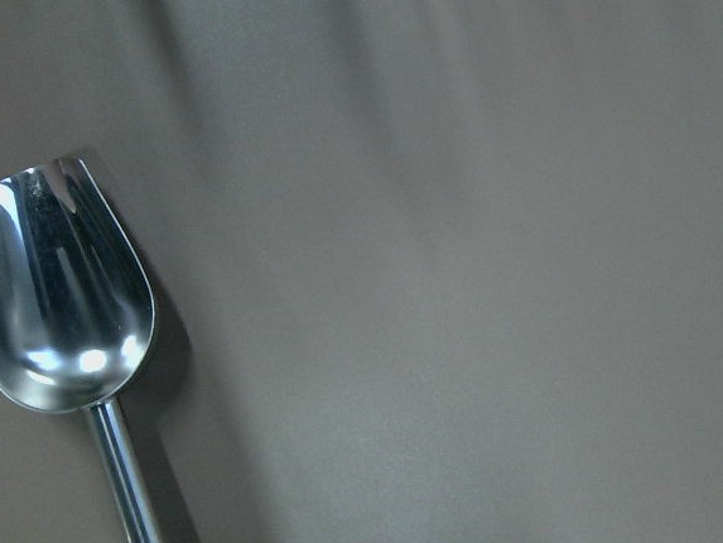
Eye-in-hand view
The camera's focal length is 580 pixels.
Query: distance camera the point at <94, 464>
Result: 36.7 centimetres.
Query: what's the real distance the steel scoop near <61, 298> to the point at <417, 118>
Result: 23.8 centimetres.
